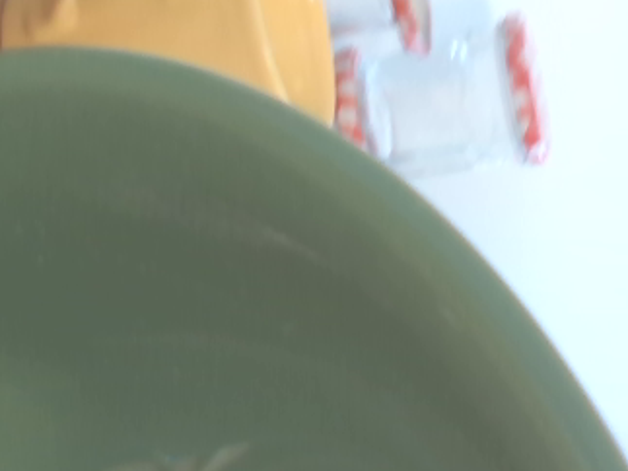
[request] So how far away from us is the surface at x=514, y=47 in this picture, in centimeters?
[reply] 72.1
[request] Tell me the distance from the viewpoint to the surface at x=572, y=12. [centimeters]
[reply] 74.1
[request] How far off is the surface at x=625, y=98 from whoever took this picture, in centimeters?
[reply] 79.8
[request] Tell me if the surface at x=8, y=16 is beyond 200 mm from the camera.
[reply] yes
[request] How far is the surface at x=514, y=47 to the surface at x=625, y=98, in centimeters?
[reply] 11.9
